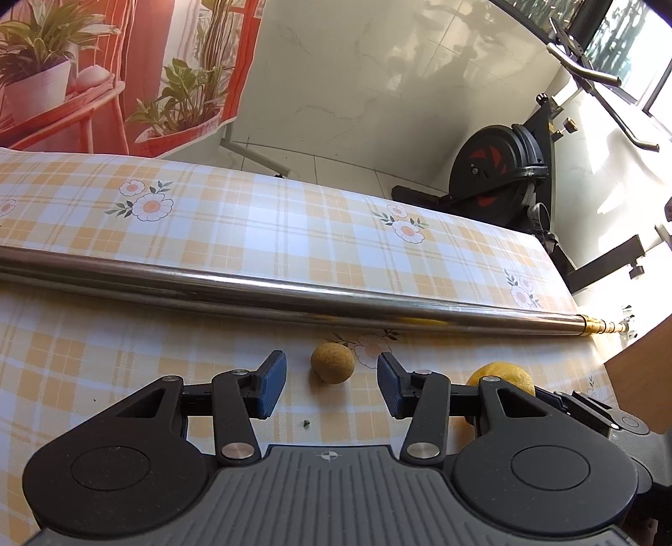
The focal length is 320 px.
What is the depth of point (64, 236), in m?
0.20
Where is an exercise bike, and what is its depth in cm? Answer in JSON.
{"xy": [502, 173], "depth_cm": 95.3}
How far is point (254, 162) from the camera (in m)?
1.12
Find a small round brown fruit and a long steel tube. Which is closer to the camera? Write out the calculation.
Small round brown fruit: at (332, 360), depth ≈ 19.6 cm
Long steel tube: at (99, 277), depth ≈ 16.9 cm
Comparison: 16.9 < 19.6
Closer: long steel tube
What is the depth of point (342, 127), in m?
1.20
